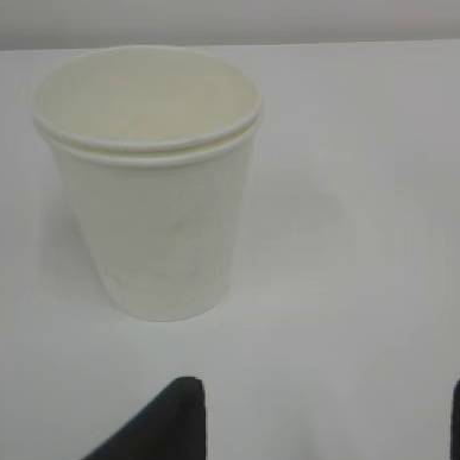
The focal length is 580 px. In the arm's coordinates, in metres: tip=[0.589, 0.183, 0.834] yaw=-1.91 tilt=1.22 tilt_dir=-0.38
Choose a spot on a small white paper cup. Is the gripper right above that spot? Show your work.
Small white paper cup: at (149, 178)
Going straight down, the gripper lands: below the image
Error right in the image ≈ -0.057 m
Error up in the image ≈ 0.085 m
Image right, in the arm's axes = (cos(yaw), sin(yaw)) = (cos(-1.91), sin(-1.91)) = (-0.333, -0.943)
Image up, in the arm's axes = (-sin(yaw), cos(yaw)) = (0.943, -0.333)
Move = error right × image right + error up × image up = -0.057 × (-0.333, -0.943) + 0.085 × (0.943, -0.333) = (0.099, 0.025) m
Goal = tip + move = (0.589, 0.183) + (0.099, 0.025) = (0.688, 0.208) m
Length of the move = √(0.099² + 0.025²) = 0.102 m
Lined up (within 0.02 m)? 0.102 ≥ 0.02, so no
